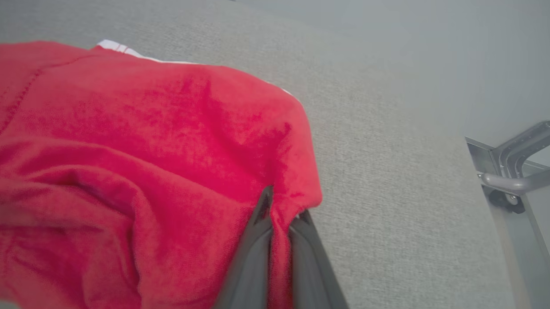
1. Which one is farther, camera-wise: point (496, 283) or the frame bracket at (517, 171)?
frame bracket at (517, 171)
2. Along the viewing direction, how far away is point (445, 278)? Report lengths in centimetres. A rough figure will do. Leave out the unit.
14
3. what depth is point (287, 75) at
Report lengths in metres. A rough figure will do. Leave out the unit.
0.23
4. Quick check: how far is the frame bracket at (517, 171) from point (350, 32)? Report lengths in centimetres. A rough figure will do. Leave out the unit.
71
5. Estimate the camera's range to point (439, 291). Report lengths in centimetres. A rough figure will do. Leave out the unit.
14
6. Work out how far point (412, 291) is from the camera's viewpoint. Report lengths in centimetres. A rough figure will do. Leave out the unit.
13
